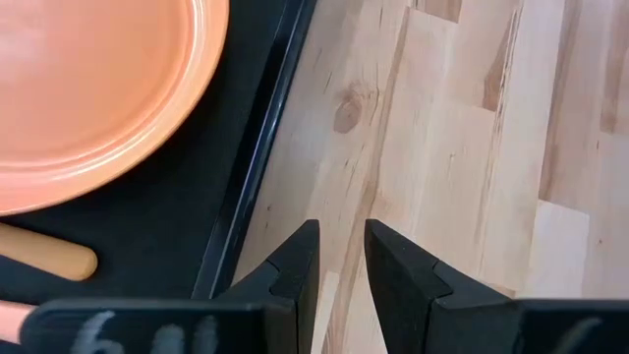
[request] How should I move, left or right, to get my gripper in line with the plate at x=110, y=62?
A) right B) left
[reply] B
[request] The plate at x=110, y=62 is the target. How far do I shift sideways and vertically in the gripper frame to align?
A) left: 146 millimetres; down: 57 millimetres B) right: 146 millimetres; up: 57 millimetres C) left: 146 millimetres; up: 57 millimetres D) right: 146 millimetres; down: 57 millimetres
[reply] C
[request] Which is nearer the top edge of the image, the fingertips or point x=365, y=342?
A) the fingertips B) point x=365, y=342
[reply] A
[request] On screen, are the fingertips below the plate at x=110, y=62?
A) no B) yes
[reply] B
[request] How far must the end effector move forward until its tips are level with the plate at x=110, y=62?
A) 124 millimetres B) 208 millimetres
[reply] A
